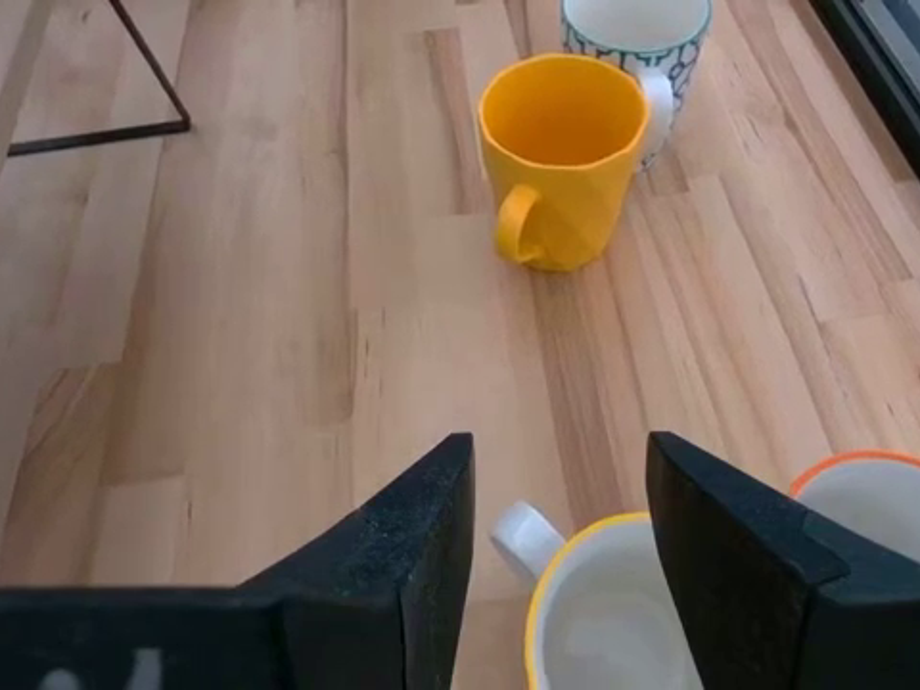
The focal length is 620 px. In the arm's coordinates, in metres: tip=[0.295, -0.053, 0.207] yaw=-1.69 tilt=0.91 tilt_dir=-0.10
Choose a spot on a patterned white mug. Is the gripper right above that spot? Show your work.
Patterned white mug: at (643, 35)
Spot straight below the gripper: (558, 581)
Offset right in the picture ≈ 0.057 m
Offset up in the picture ≈ 0.288 m
Picture right, in the arm's axes = (cos(yaw), sin(yaw)) = (cos(-1.69), sin(-1.69)) = (-0.119, -0.993)
Picture up, in the arm's axes = (-sin(yaw), cos(yaw)) = (0.993, -0.119)
Move = offset right × picture right + offset up × picture up = 0.057 × (-0.119, -0.993) + 0.288 × (0.993, -0.119) = (0.279, -0.091) m
Target = tip + move = (0.295, -0.053) + (0.279, -0.091) = (0.574, -0.144) m
Distance to move = √(0.279² + (-0.091)²) = 0.293 m
Lined up (within 0.02 m)? 0.293 ≥ 0.02, so no
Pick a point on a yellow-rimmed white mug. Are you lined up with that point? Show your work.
Yellow-rimmed white mug: at (604, 633)
Spot straight below the gripper: (558, 581)
Offset right in the picture ≈ 0.020 m
Offset up in the picture ≈ -0.009 m
Picture right, in the arm's axes = (cos(yaw), sin(yaw)) = (cos(-1.69), sin(-1.69)) = (-0.119, -0.993)
Picture up, in the arm's axes = (-sin(yaw), cos(yaw)) = (0.993, -0.119)
Move = offset right × picture right + offset up × picture up = 0.020 × (-0.119, -0.993) + (-0.009) × (0.993, -0.119) = (-0.011, -0.019) m
Target = tip + move = (0.295, -0.053) + (-0.011, -0.019) = (0.284, -0.072) m
Distance to move = √((-0.011)² + (-0.019)²) = 0.022 m
Lined up (within 0.02 m)? 0.022 ≥ 0.02, so no
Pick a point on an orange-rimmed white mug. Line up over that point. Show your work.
Orange-rimmed white mug: at (882, 491)
Spot straight below the gripper: (558, 581)
Offset right in the picture ≈ 0.120 m
Offset up in the picture ≈ 0.032 m
Picture right, in the arm's axes = (cos(yaw), sin(yaw)) = (cos(-1.69), sin(-1.69)) = (-0.119, -0.993)
Picture up, in the arm's axes = (-sin(yaw), cos(yaw)) = (0.993, -0.119)
Move = offset right × picture right + offset up × picture up = 0.120 × (-0.119, -0.993) + 0.032 × (0.993, -0.119) = (0.017, -0.123) m
Target = tip + move = (0.295, -0.053) + (0.017, -0.123) = (0.312, -0.176) m
Distance to move = √(0.017² + (-0.123)²) = 0.124 m
Already lined up (within 0.02 m)? 0.124 ≥ 0.02, so no
